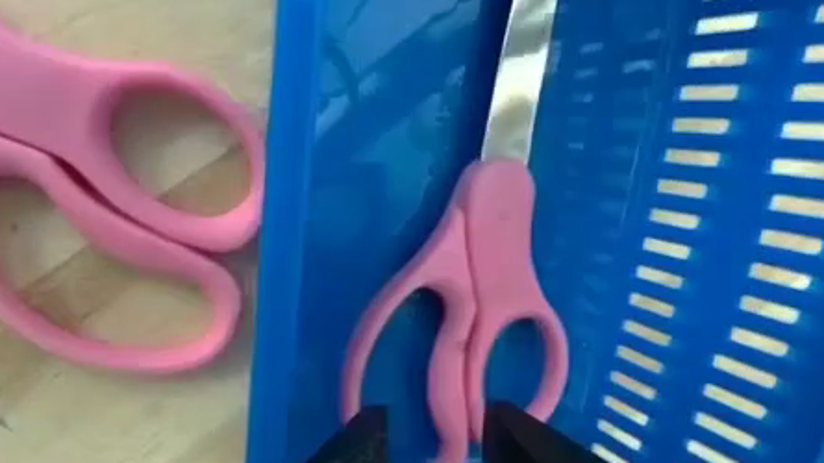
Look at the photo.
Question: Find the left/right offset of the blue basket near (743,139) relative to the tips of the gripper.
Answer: right: 2.7 inches

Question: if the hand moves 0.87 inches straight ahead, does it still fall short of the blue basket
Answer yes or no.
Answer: yes

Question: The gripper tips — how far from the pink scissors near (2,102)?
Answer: 3.6 inches

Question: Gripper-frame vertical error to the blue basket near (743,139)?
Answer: up: 1.9 inches

